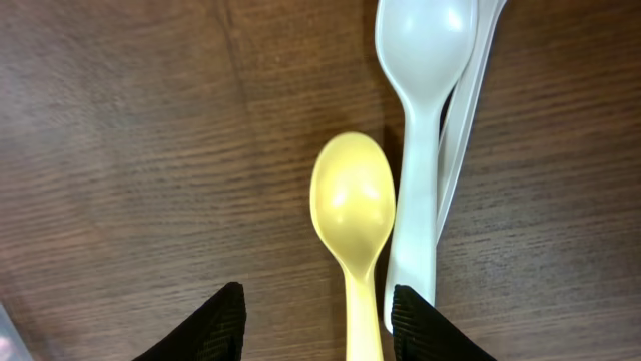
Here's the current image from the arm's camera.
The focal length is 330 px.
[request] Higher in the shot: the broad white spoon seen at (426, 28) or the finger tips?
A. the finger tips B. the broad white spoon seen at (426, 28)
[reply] B
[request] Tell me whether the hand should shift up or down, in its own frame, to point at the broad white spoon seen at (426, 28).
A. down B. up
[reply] B
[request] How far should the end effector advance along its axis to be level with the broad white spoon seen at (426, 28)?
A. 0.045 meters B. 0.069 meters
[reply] A
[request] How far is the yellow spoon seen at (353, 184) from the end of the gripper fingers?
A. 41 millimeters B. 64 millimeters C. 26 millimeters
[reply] A
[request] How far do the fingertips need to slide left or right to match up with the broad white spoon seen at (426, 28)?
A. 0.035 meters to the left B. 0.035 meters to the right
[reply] B
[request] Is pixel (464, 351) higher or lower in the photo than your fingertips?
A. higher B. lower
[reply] B
